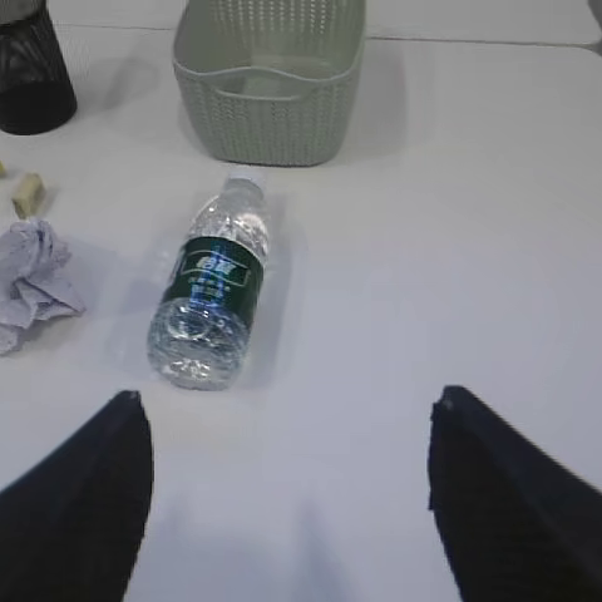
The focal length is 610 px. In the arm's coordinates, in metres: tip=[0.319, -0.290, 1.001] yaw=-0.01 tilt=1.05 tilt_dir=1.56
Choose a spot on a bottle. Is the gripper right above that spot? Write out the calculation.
Bottle: pixel (213, 287)
Going straight down, the gripper lands at: (278, 601)
Error right in the picture ~ -0.040 m
Error up in the picture ~ 0.166 m
Picture right, in the arm's axes = (cos(yaw), sin(yaw)) = (cos(-0.01), sin(-0.01)) = (1.000, -0.010)
Picture up, in the arm's axes = (-sin(yaw), cos(yaw)) = (0.010, 1.000)
Move = error right * picture right + error up * picture up = -0.040 * (1.000, -0.010) + 0.166 * (0.010, 1.000) = (-0.038, 0.166) m
Goal = tip + move = (0.319, -0.290) + (-0.038, 0.166) = (0.281, -0.124) m
Length of the move = sqrt((-0.038)**2 + 0.166**2) = 0.170 m
Lined up (within 0.02 m)? 0.170 >= 0.02, so no
